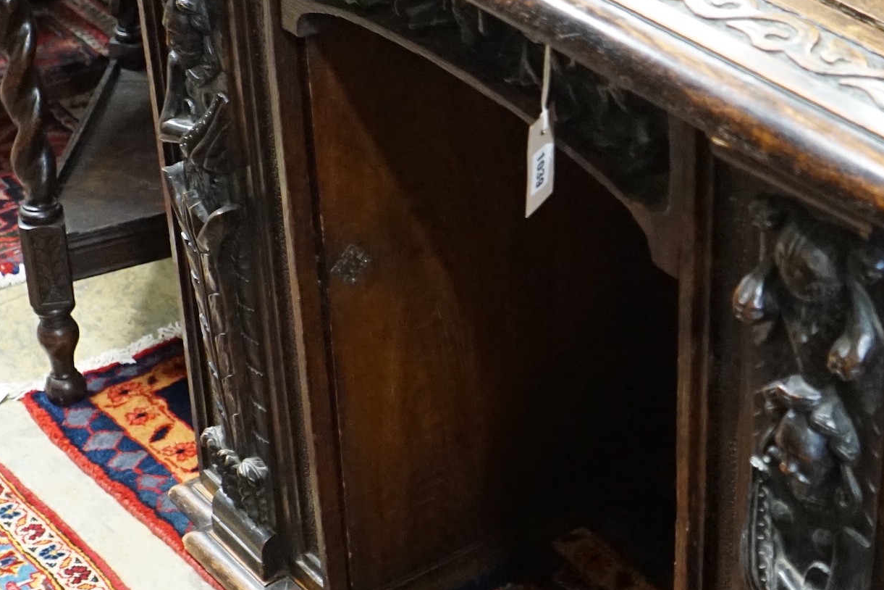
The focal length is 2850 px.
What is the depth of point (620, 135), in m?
2.061
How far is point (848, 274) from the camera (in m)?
1.877
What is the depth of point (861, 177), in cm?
178.4
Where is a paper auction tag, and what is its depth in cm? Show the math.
Pixel: (540, 148)
Edges: (530, 213), (547, 46)
Size in pixels = √((547 - 530)² + (213 - 46)²) = 168 px
True size ≈ 12.5 cm
Distance from the camera = focal length · true size / size in pixels = 2850 · 12.5 / 168 = 212.1 cm
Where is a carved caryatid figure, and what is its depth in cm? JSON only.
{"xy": [802, 567], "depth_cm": 202.7}
